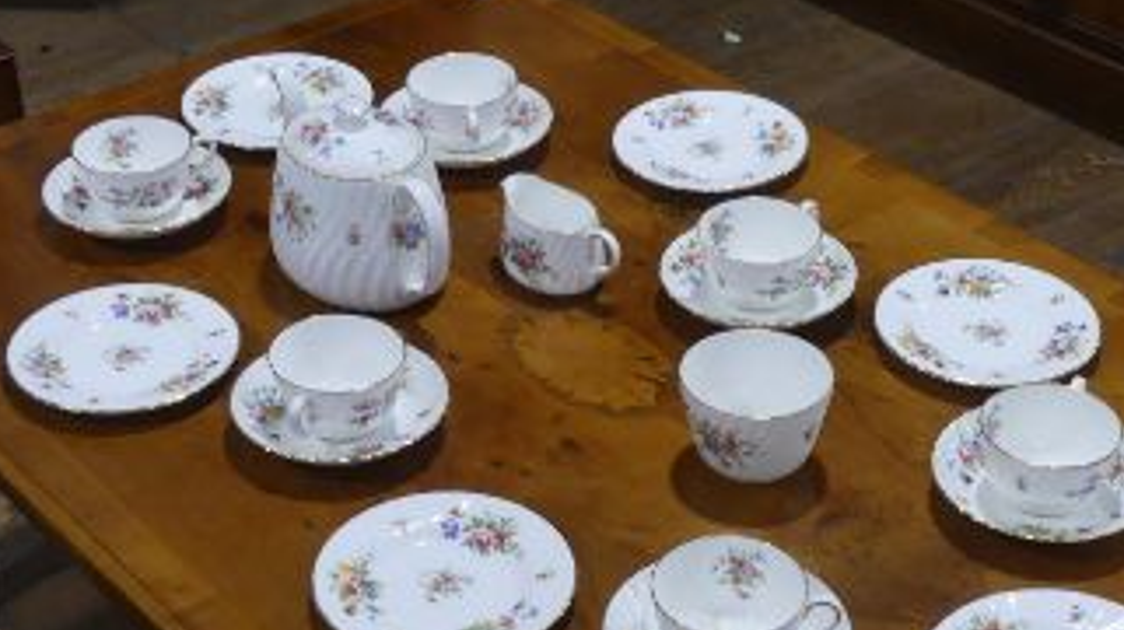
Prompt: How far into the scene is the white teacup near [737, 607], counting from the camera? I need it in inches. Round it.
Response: Roughly 74 inches from the viewpoint.

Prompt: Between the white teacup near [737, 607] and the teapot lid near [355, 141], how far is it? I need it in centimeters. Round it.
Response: About 46 centimeters apart.

